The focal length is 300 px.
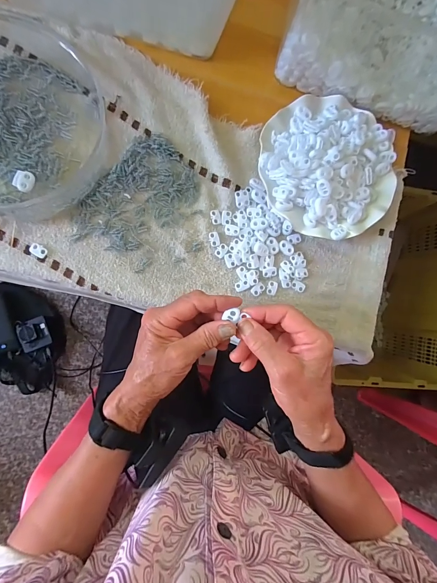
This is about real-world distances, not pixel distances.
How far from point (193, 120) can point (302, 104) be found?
0.456ft

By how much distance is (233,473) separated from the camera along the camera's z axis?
1.072ft

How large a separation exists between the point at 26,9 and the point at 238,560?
0.60 m

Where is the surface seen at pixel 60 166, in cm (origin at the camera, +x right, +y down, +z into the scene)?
(-18.0, -14.3, 33.2)

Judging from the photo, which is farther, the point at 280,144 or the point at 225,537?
the point at 280,144

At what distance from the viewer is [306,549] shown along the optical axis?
270 mm

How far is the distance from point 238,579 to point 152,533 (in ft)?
0.25

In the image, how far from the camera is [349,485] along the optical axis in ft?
1.04

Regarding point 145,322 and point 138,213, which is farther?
point 138,213

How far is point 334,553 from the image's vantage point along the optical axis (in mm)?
265

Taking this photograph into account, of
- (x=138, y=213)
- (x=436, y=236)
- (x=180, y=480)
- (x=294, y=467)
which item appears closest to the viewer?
(x=180, y=480)

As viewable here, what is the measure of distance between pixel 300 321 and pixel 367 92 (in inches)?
12.62

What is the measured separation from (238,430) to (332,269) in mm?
248

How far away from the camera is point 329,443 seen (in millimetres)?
287

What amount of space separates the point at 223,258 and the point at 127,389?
0.19m

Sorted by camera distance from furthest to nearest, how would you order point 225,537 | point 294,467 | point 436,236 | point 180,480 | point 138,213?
point 436,236, point 294,467, point 138,213, point 180,480, point 225,537

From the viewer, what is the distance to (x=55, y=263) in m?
0.34

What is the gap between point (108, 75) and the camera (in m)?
0.35

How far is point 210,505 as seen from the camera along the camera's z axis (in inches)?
11.14

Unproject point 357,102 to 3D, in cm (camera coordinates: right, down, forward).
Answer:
(18.6, -25.3, 40.0)

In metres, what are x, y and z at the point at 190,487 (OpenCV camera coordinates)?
(-0.030, 0.207, 0.315)

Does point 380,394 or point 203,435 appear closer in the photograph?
point 203,435

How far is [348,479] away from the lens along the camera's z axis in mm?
316
